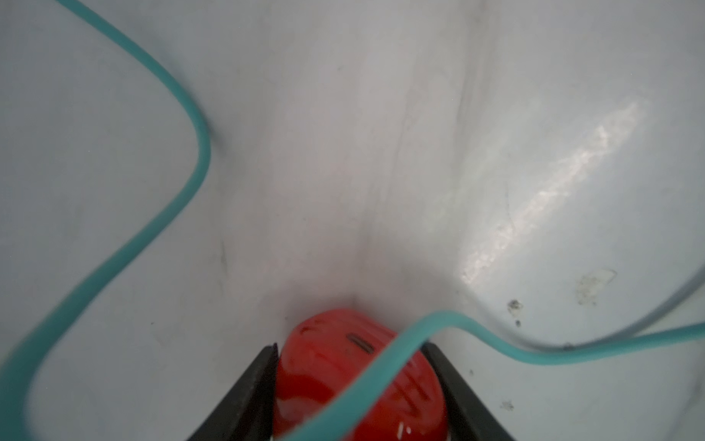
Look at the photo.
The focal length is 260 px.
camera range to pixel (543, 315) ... 8.8 centimetres
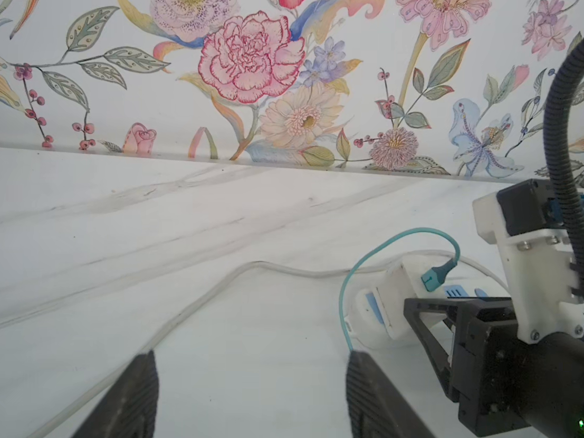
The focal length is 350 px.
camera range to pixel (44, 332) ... 30.9 centimetres
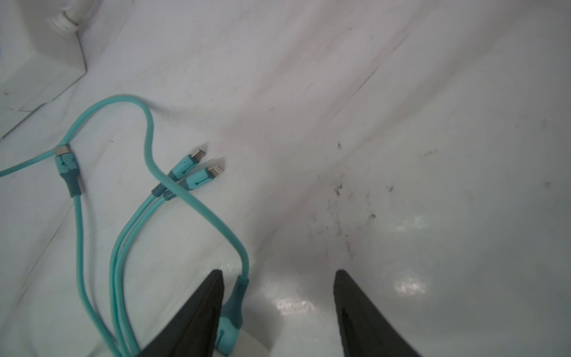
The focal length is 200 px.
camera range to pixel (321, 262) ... 10.8 centimetres
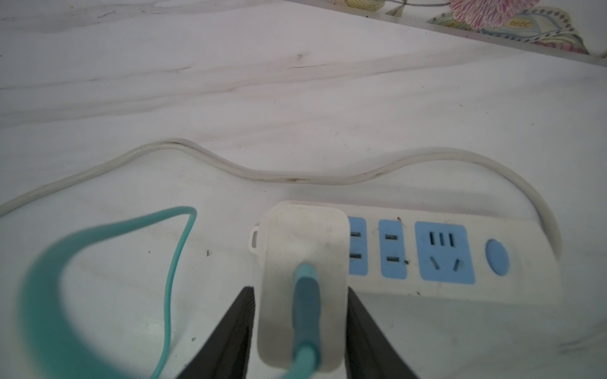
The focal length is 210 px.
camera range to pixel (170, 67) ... 22.0 centimetres
